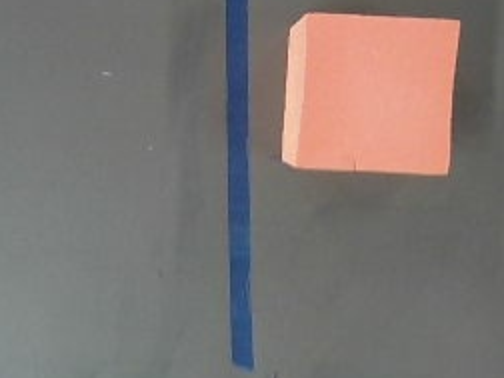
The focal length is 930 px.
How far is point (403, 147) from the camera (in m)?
0.361
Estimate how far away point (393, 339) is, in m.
0.424
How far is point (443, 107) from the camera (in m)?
0.360
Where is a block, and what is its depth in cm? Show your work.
Position in the image: (371, 77)
Edge pixels: (367, 170), (374, 16)
Size in the image = √((374 - 367)² + (170 - 16)²) = 154 px
Real size ≈ 5.9 cm
Depth = focal length × real size / size in the image = 930 × 5.9 / 154 = 35.6 cm
